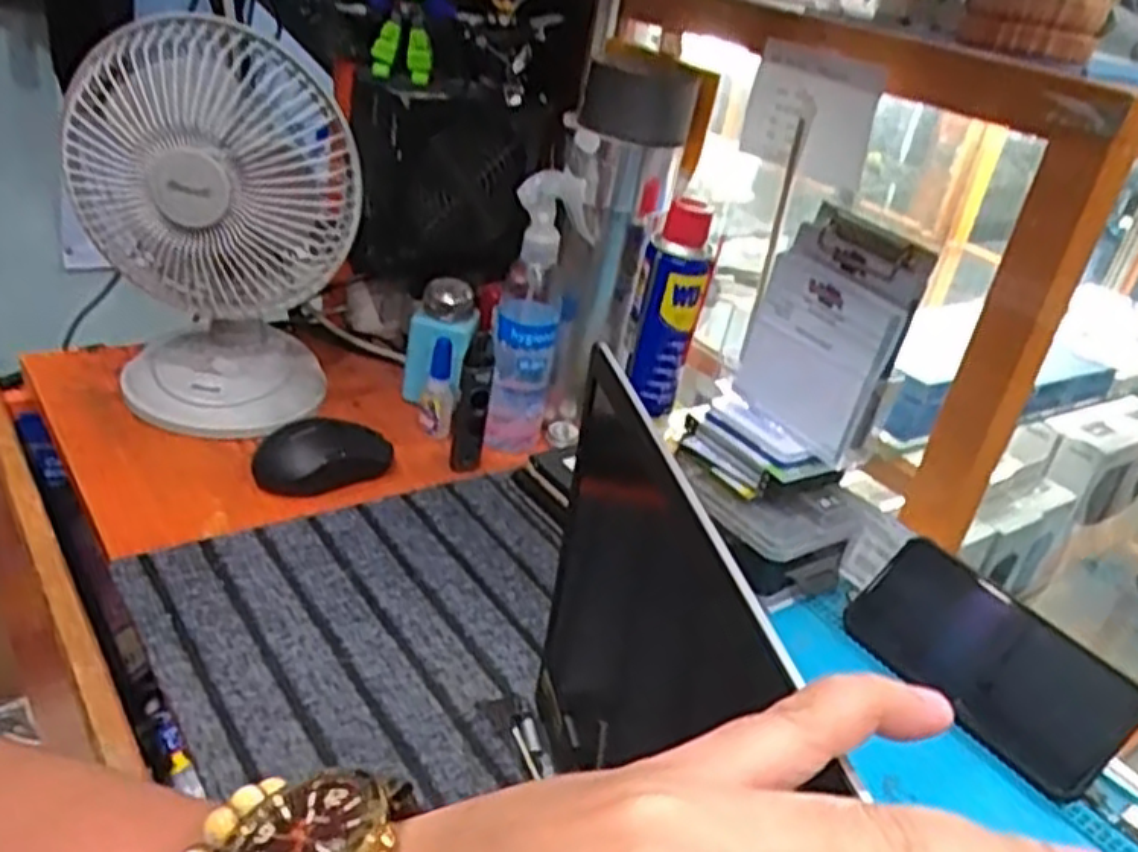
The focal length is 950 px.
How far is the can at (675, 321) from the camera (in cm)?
72.1
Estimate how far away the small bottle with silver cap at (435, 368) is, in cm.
76.9
